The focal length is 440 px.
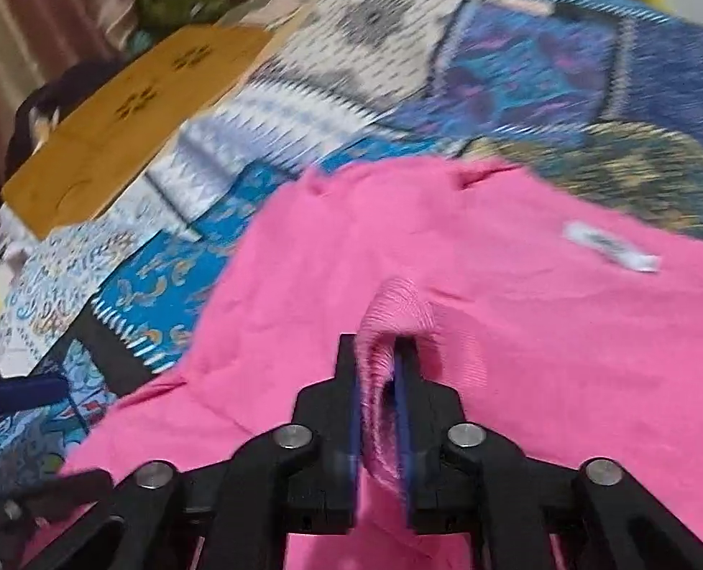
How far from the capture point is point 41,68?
1121 millimetres

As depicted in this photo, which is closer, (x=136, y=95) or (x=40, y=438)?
(x=40, y=438)

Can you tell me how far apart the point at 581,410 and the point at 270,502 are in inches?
5.86

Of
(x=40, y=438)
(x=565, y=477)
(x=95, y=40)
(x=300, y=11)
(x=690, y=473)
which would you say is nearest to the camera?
(x=565, y=477)

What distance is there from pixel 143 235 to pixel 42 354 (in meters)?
0.147

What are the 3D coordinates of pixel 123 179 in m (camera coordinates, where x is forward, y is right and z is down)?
(0.502, -0.293, -0.128)

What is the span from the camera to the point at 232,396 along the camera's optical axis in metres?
0.205

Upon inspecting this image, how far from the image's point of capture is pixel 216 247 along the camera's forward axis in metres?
0.275

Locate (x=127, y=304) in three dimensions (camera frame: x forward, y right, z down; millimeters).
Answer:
(281, -155, 16)

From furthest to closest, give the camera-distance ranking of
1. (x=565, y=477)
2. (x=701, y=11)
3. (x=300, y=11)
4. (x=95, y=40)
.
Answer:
(x=95, y=40)
(x=701, y=11)
(x=300, y=11)
(x=565, y=477)

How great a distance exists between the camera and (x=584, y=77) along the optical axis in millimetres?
377

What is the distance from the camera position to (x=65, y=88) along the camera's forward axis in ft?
2.675

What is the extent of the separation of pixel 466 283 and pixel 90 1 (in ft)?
5.772

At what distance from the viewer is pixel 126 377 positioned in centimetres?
23.9

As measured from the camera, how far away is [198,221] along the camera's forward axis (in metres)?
0.433

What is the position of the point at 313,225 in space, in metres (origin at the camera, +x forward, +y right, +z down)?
(0.245, -0.021, -0.033)

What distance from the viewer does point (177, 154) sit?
43.6cm

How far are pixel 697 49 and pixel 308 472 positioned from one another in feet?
1.901

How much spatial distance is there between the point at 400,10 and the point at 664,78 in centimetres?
33.1

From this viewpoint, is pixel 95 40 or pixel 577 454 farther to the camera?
pixel 95 40

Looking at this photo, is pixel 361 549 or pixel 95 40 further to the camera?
pixel 95 40

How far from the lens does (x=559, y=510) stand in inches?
2.53

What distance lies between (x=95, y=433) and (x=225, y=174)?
0.307m
